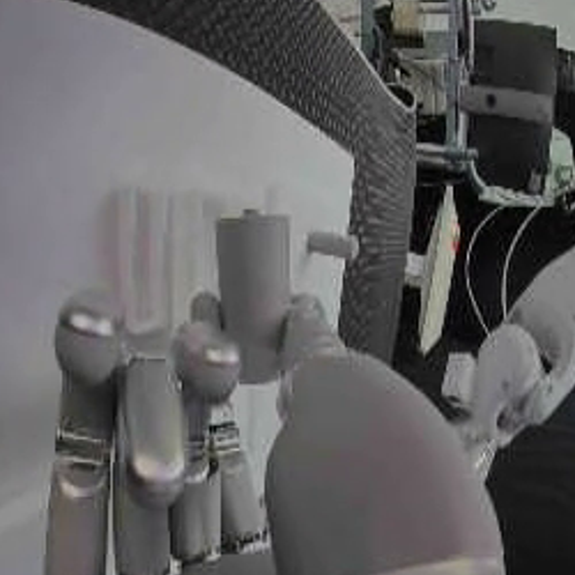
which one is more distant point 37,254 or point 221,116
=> Point 221,116.
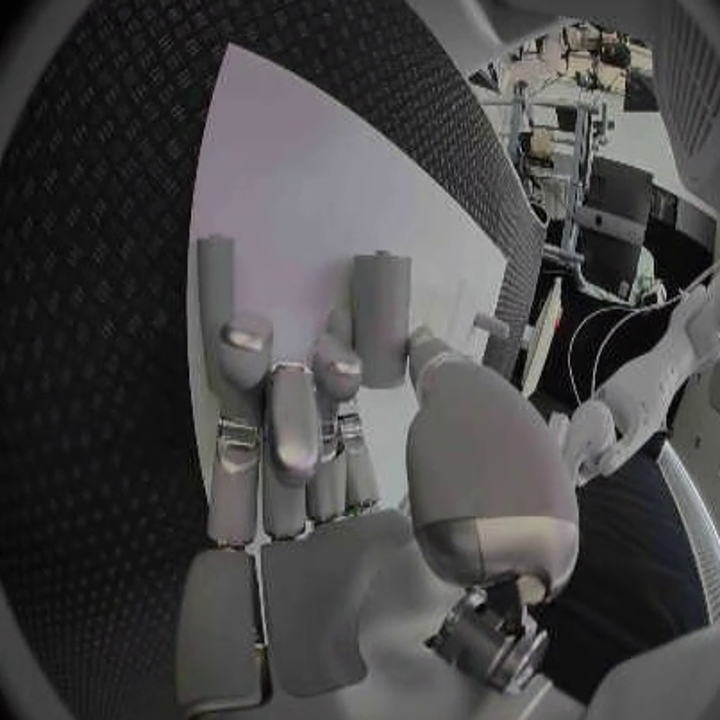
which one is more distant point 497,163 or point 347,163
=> Point 497,163.
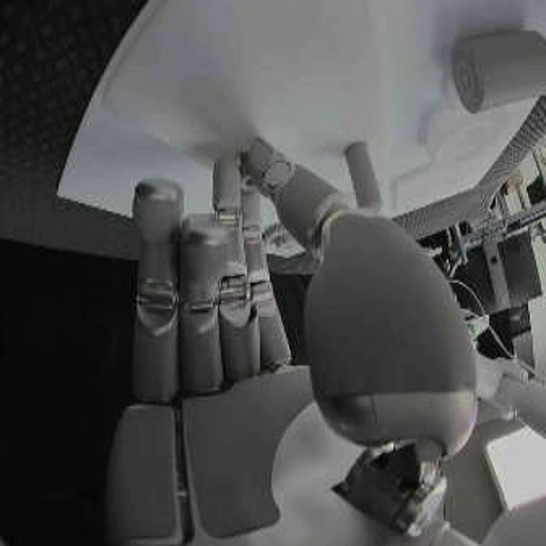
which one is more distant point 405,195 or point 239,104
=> Point 405,195.
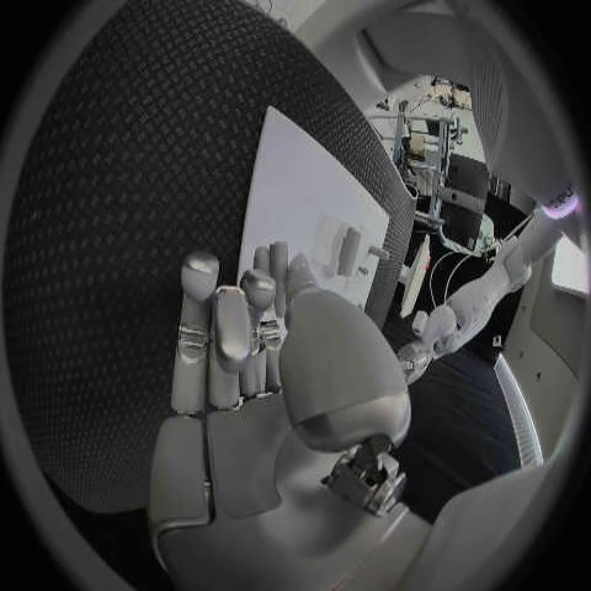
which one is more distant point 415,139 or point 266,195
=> Point 415,139.
